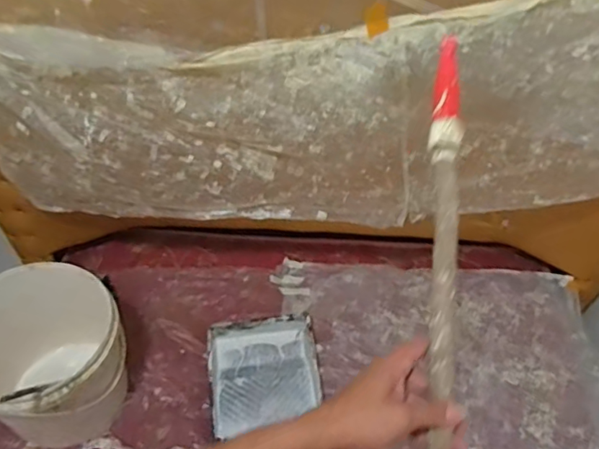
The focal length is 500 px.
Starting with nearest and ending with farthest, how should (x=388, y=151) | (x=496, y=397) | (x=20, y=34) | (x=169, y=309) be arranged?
(x=20, y=34)
(x=388, y=151)
(x=496, y=397)
(x=169, y=309)

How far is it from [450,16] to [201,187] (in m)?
0.64

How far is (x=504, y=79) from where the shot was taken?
40.50 inches

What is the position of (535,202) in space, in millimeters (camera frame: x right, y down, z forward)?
(583, -55, 1187)

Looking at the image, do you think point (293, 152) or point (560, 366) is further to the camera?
point (560, 366)

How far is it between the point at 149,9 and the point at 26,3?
0.703 feet

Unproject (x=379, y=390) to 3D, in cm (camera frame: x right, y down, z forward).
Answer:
(7.0, 14.1, 43.4)

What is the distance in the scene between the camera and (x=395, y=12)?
967 mm

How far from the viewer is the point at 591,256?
1.40 meters

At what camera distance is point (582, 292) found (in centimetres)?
147.2

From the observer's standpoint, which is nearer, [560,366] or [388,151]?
[388,151]

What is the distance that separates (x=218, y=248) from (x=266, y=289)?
0.681ft

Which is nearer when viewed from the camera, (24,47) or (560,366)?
(24,47)

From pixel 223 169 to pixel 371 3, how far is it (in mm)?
482

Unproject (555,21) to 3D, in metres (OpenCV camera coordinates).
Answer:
(0.508, -0.403, 0.934)

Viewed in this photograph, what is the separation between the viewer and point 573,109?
1.05m

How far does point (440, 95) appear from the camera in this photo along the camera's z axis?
0.51 metres

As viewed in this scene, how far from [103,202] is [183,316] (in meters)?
0.40

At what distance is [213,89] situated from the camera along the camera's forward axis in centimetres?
106.4

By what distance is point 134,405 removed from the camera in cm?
130.9

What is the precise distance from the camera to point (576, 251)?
4.629 ft

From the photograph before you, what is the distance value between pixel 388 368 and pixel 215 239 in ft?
4.02

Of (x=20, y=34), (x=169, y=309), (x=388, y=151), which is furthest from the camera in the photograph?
(x=169, y=309)
